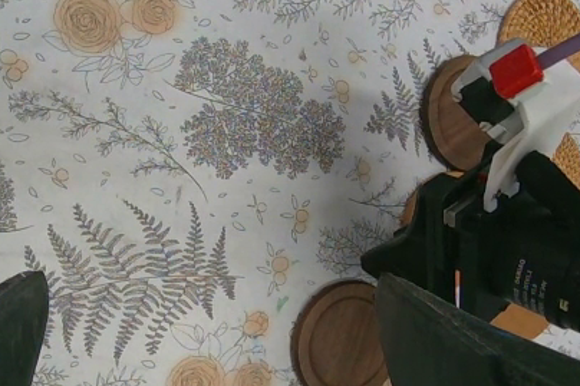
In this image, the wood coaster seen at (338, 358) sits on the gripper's right.
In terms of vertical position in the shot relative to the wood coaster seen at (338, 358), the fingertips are further up.
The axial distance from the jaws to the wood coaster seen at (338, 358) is 10.0 centimeters.
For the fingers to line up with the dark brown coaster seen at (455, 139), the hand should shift 18.3 centimeters right.
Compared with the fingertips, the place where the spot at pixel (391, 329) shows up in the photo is lower.
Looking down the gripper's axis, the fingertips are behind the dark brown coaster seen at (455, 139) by 24.2 centimeters.
